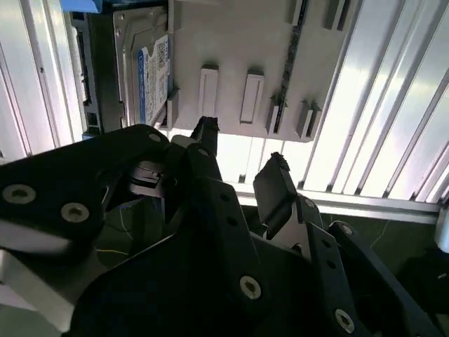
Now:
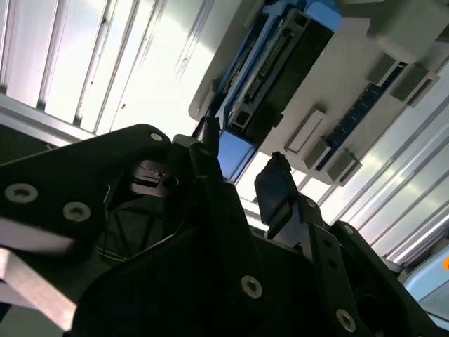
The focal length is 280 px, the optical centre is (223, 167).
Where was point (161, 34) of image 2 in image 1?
hidden
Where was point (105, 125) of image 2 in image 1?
hidden
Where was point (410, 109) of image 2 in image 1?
[358, 32]
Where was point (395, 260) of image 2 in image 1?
[428, 199]
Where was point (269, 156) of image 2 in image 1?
[232, 134]
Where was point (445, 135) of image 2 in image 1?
[416, 44]
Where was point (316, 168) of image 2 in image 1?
[274, 132]
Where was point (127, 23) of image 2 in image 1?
[57, 65]
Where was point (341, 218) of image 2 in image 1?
[339, 172]
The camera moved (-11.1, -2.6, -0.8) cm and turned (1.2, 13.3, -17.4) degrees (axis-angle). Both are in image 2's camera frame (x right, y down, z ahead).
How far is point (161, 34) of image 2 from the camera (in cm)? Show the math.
Match in image 1: hidden, so can't triangulate
Depth by eye ≈ 27.1 cm
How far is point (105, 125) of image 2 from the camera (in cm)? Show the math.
Match in image 1: hidden, so can't triangulate
Depth by eye ≈ 31.8 cm
